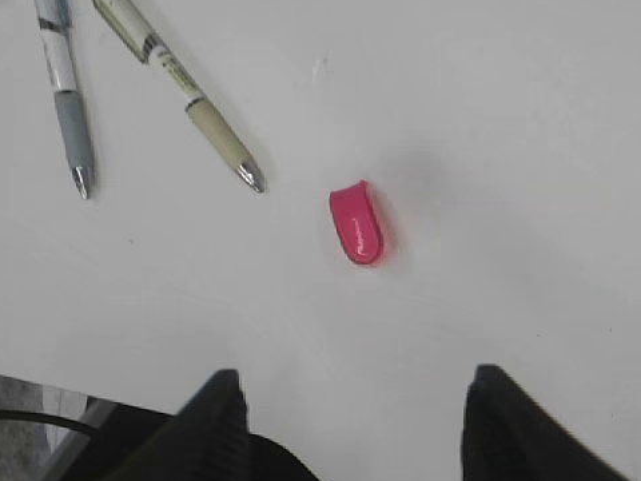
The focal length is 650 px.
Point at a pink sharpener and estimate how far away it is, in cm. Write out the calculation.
Location: (358, 223)
Opposite edges: (346, 188), (375, 265)
Size in pixels = √((375 − 346)² + (265 − 188)²) = 82 px
Actual size ≈ 3.8 cm
Distance = focal length × actual size ÷ size in pixels = 650 × 3.8 ÷ 82 = 30.1 cm
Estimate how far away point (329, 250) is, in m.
0.324
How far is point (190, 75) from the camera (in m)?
0.332
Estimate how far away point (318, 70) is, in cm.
32.1
